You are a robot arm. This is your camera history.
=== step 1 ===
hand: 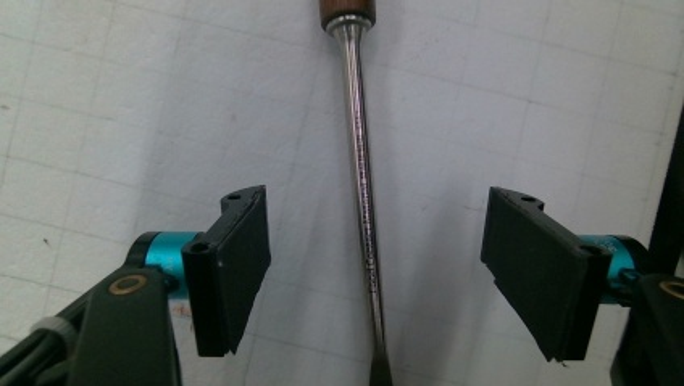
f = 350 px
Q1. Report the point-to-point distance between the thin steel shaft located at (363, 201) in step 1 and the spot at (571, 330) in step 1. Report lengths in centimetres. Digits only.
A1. 6

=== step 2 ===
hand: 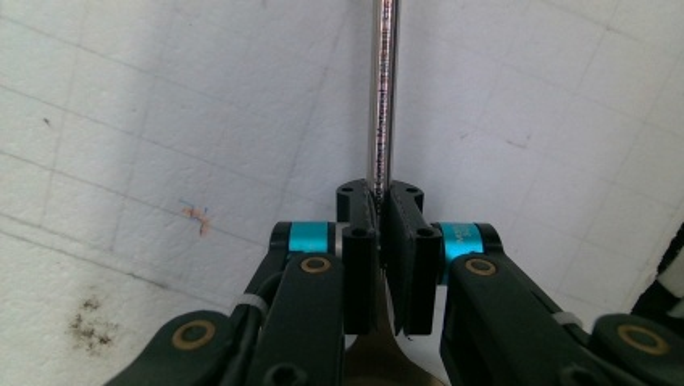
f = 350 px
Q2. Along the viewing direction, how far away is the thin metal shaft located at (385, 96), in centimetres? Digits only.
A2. 9

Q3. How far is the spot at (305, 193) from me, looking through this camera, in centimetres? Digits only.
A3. 11

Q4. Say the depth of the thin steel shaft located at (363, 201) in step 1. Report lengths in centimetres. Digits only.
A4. 11

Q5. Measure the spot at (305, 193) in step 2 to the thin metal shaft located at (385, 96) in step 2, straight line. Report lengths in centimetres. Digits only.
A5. 4

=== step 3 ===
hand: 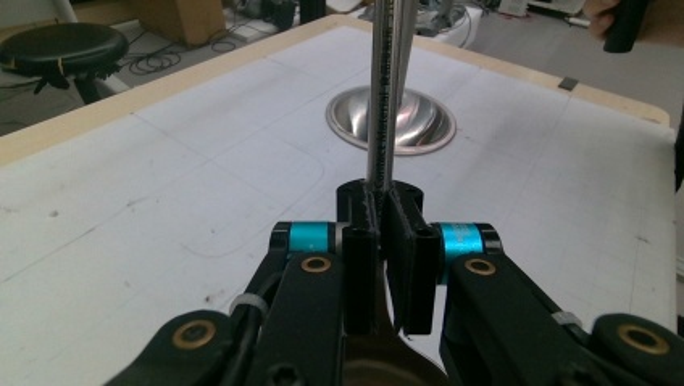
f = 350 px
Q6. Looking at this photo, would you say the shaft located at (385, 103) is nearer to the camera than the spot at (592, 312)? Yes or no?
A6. yes

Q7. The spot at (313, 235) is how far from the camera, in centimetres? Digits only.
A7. 8

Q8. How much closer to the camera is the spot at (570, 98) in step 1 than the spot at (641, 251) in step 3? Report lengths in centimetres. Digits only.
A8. 16

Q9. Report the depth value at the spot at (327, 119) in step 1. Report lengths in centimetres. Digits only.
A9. 12

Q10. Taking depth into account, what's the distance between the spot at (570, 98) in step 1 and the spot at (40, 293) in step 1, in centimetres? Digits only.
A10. 19

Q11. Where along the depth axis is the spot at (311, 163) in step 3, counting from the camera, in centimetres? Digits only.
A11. 34

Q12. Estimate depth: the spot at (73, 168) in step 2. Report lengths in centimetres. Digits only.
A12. 11

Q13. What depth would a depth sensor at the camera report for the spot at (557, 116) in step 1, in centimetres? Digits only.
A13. 12

